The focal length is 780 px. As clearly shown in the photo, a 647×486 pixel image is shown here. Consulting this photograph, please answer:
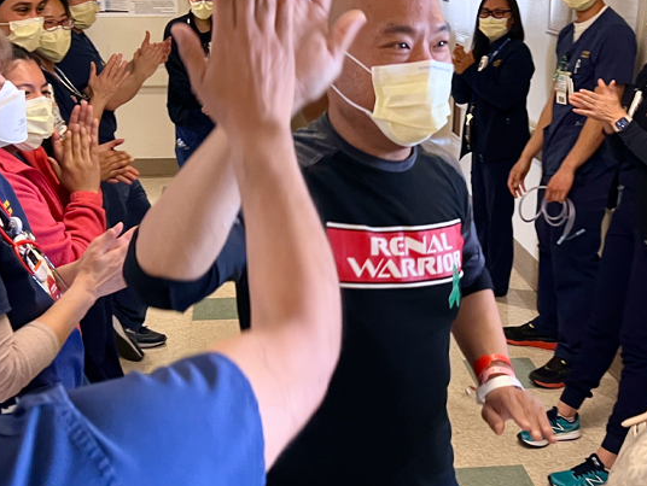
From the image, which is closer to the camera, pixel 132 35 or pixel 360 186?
pixel 360 186

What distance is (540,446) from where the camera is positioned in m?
2.98

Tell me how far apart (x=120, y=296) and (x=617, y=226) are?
7.36 ft

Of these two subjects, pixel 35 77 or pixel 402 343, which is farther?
pixel 35 77

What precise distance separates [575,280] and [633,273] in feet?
1.79

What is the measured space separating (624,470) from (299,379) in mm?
884

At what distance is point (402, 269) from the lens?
1.25 meters

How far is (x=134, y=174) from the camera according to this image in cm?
276

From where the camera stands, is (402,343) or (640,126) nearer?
(402,343)

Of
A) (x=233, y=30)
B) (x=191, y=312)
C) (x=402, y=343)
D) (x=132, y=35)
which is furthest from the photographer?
(x=132, y=35)

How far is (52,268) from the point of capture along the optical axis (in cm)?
171

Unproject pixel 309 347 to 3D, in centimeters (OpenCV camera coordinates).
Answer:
(-1, 9, 67)

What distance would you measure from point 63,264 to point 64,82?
1326mm

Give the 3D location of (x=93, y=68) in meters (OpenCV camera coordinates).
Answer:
(-1.13, -0.86, 3.77)

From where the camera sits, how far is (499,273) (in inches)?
166

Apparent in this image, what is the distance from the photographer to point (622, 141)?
2.82 metres

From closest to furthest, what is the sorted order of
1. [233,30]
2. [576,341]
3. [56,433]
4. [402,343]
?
[56,433]
[233,30]
[402,343]
[576,341]

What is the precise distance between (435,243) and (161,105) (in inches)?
221

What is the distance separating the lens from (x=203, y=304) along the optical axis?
4.29 metres

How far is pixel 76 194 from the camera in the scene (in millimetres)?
2104

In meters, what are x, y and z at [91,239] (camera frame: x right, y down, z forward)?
(-0.61, -0.01, 2.03)

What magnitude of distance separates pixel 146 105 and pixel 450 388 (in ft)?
13.7

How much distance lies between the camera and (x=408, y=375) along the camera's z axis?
1.27 metres
